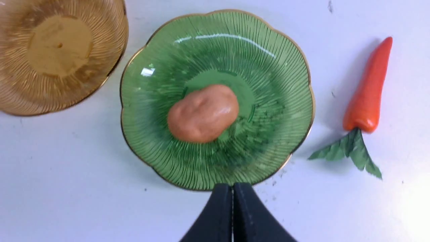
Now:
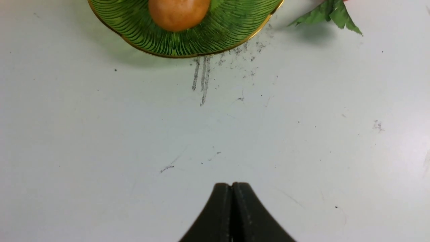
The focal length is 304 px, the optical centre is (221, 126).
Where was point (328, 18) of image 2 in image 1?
[348, 155]
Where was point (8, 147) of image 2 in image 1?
out of view
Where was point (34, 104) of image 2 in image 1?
[70, 218]
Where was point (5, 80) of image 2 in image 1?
[44, 193]
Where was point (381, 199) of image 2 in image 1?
out of view
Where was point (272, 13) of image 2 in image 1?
[294, 151]
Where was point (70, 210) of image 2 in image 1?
out of view
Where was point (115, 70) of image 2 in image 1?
[145, 189]
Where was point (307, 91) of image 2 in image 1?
[327, 220]
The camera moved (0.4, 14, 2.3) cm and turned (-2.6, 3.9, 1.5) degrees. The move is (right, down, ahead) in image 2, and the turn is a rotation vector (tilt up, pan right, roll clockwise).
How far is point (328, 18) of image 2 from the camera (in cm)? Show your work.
Same point in image 1: (348, 155)
Lens distortion: small
Corrected for the turn = (348, 155) rotated by (2.6, -3.9, -1.5) degrees = (325, 138)
Parallax in y = 138 − 18 = 120 px
Pixels from centre = 138 − 126 = 12 px
Depth = (focal length × move down − pixels from centre × move ahead) ÷ parallax = (304 × 14 − 12 × 2.3) ÷ 120 = (4256 − 27.6) ÷ 120 = 4228.4 ÷ 120 = 35.2 cm
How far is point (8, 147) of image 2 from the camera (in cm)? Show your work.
Same point in image 1: out of view, so can't triangulate
Estimated depth ≈ 37.6 cm
